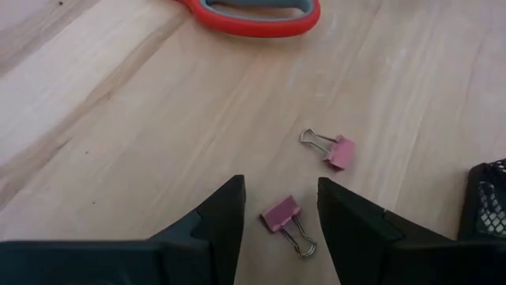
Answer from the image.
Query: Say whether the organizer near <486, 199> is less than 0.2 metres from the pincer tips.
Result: Yes.
